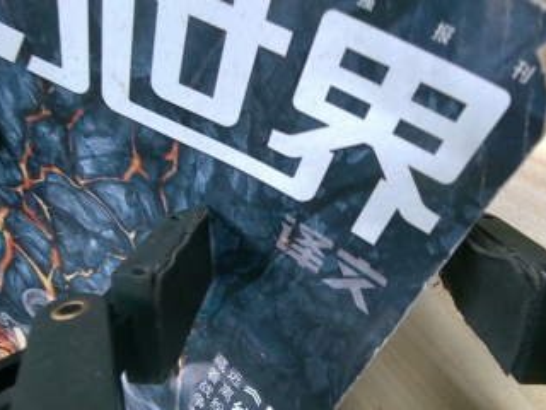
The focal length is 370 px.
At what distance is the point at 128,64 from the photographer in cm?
9.0

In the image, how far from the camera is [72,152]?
10.5 cm

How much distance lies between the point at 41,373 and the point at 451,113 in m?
0.076

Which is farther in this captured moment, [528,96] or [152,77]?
[152,77]

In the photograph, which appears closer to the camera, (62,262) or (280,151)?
(280,151)

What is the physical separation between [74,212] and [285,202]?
0.068 m

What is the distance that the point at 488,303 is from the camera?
71 mm

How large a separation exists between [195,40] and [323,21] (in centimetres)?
2.9

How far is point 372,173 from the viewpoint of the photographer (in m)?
0.076

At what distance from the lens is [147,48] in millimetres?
87

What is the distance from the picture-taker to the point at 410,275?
0.260 feet

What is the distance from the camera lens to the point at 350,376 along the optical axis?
3.66 inches

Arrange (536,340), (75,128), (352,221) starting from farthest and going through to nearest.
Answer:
(75,128), (352,221), (536,340)

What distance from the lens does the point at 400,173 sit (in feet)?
0.242

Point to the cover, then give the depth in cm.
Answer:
[215,110], 8.5 cm

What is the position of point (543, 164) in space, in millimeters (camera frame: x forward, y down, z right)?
(124, -14, 95)

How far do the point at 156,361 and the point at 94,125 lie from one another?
0.214 feet

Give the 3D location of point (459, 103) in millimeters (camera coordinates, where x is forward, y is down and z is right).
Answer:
(66, -19, 34)
